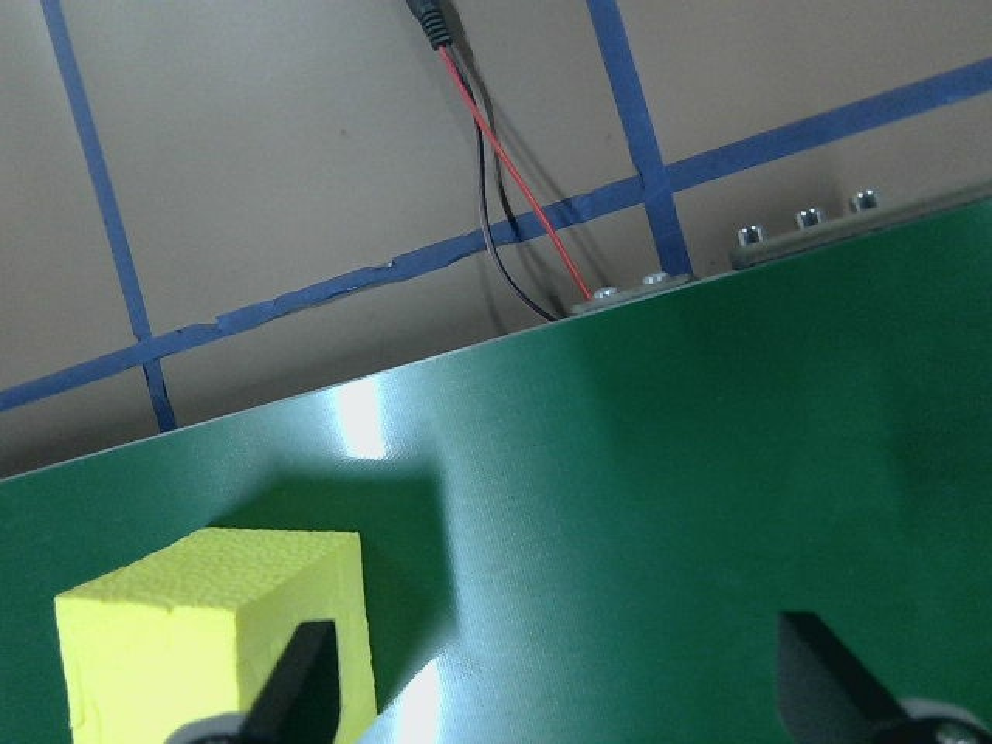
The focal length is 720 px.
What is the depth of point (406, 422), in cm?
21.7
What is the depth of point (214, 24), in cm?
30.5
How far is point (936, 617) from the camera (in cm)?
17.7
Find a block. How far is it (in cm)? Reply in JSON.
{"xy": [219, 636], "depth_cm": 17.5}
